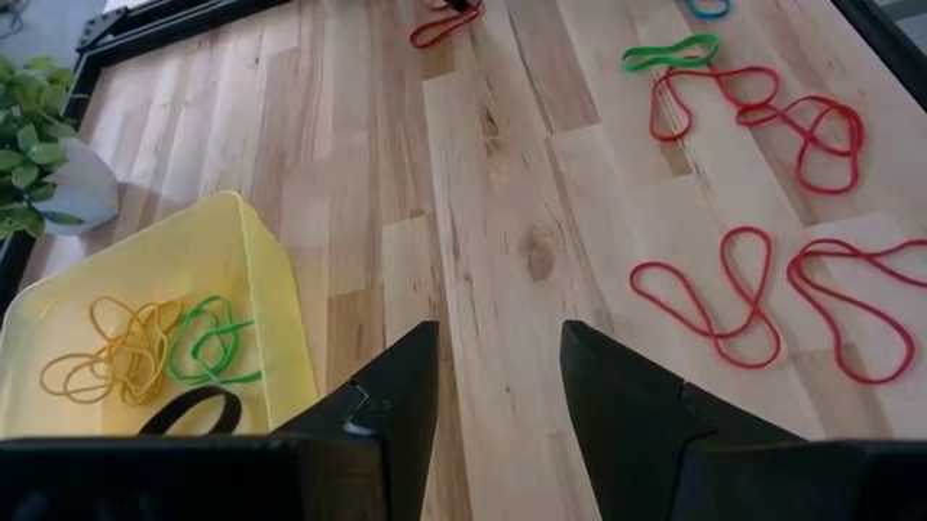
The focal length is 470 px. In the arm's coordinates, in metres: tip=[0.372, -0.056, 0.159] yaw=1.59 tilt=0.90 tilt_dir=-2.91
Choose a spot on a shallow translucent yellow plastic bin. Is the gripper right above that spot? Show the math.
Shallow translucent yellow plastic bin: at (207, 252)
Spot straight below the gripper: (572, 453)
Offset right in the image ≈ -0.250 m
Offset up in the image ≈ 0.147 m
Image right, in the arm's axes = (cos(yaw), sin(yaw)) = (cos(1.59), sin(1.59)) = (-0.019, 1.000)
Image up, in the arm's axes = (-sin(yaw), cos(yaw)) = (-1.000, -0.019)
Move = offset right × image right + offset up × image up = -0.250 × (-0.019, 1.000) + 0.147 × (-1.000, -0.019) = (-0.142, -0.253) m
Goal = tip + move = (0.372, -0.056) + (-0.142, -0.253) = (0.230, -0.309) m
Length of the move = √((-0.142)² + (-0.253)²) = 0.290 m
Lined up (within 0.02 m)? 0.290 ≥ 0.02, so no
